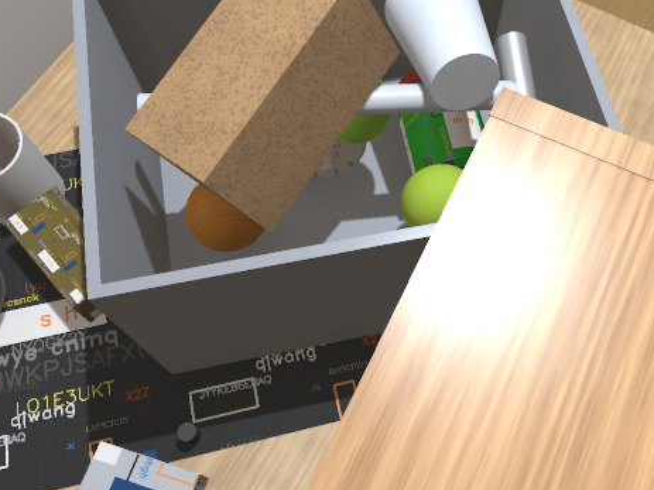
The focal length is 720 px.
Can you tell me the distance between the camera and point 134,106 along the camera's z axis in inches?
28.37

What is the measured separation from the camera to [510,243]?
0.30 m

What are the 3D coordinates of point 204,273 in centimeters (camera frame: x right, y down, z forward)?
(-8.3, 1.9, 50.6)

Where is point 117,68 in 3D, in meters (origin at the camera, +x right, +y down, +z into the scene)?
(-0.189, -0.161, 0.680)

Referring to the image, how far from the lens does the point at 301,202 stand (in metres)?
0.77

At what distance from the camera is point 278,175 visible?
570 millimetres

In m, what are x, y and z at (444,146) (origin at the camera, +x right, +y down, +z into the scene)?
(0.113, -0.095, 0.689)

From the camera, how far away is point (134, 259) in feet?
2.00

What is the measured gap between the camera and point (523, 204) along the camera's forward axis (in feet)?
1.00

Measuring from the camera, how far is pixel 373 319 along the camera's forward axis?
66.4cm

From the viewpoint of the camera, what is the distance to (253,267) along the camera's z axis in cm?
50.5

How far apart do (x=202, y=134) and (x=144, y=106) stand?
66 millimetres

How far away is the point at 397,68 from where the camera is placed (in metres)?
0.81
